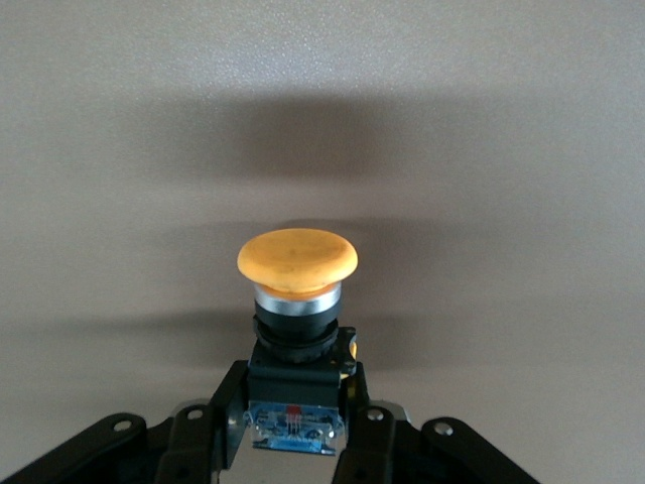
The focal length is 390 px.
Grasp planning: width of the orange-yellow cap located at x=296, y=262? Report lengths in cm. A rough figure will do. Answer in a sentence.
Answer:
The estimated width of the orange-yellow cap located at x=296, y=262 is 4cm.
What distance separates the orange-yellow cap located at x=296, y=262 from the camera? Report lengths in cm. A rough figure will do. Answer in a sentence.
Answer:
Looking through the camera, the orange-yellow cap located at x=296, y=262 is about 12cm away.
